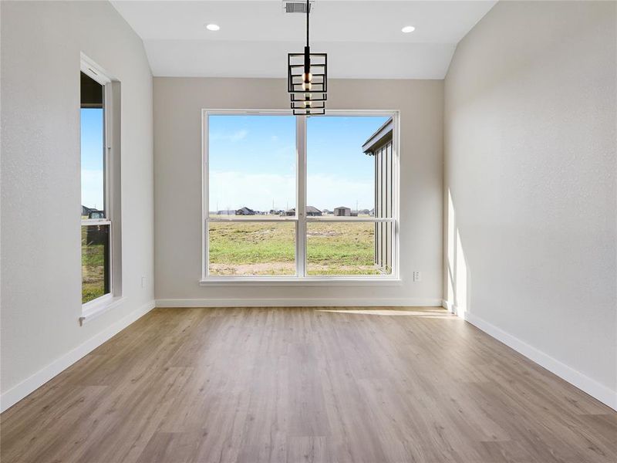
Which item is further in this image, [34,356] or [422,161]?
[422,161]

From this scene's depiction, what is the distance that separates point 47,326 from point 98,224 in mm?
1133

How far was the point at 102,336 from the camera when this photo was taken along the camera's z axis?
3355 millimetres

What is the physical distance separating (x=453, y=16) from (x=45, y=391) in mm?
4698

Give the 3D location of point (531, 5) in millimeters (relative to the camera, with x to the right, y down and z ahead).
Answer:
(1810, -1841, 3049)

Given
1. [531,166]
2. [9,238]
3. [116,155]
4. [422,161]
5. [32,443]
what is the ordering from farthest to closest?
[422,161]
[116,155]
[531,166]
[9,238]
[32,443]

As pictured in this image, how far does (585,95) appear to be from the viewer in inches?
97.5

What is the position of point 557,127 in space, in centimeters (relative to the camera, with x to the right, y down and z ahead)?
(182, -76, 273)

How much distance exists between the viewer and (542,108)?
2910mm

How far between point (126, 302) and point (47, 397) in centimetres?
163

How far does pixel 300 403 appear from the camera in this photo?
2.23m

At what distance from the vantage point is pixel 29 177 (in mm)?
2395

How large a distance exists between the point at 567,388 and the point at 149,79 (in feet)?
16.6

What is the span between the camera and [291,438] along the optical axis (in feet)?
6.17

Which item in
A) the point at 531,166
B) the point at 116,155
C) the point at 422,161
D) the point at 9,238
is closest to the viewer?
the point at 9,238

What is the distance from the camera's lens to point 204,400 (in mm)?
2273

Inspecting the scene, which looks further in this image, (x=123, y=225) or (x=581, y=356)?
(x=123, y=225)

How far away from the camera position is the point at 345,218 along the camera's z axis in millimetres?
4906

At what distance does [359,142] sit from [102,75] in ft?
9.72

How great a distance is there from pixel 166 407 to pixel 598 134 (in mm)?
3132

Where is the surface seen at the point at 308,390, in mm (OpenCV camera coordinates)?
(-2, 1023, 2408)

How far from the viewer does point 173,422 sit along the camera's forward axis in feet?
6.64
